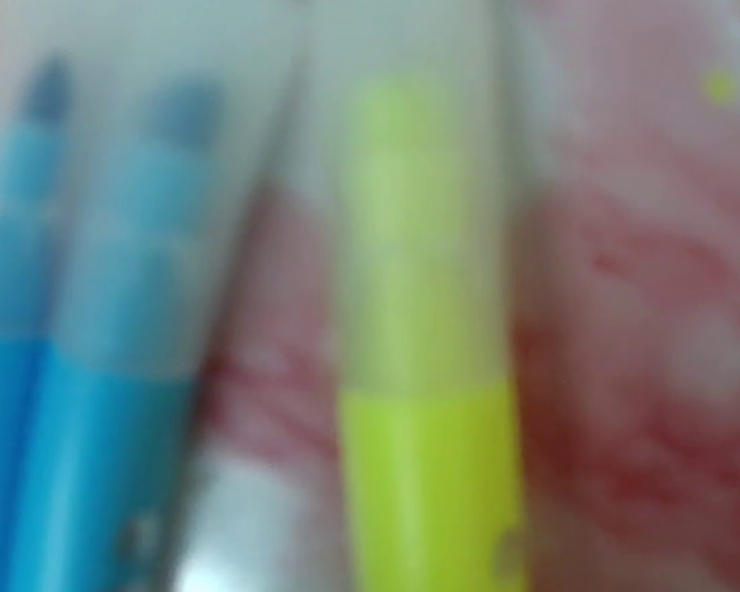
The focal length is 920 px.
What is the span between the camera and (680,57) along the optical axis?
7.9 cm

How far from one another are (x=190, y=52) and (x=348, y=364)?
35 millimetres

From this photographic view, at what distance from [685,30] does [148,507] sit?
0.07 metres

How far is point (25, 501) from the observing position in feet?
0.27

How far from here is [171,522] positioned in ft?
0.30

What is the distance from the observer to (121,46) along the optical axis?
0.287 ft

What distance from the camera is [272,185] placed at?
0.286 ft

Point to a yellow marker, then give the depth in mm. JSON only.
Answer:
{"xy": [435, 562], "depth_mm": 74}

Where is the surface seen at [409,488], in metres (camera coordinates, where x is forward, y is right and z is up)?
(0.075, 0.003, -0.016)

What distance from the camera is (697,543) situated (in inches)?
3.22

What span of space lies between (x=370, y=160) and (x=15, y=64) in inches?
1.66

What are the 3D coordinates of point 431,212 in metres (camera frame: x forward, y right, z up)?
(0.077, 0.005, 0.007)

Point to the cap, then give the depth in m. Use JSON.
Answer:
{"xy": [414, 196], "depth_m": 0.077}

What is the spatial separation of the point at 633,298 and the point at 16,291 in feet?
0.19

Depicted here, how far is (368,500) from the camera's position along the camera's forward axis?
0.08 metres

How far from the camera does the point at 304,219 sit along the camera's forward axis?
0.285 ft
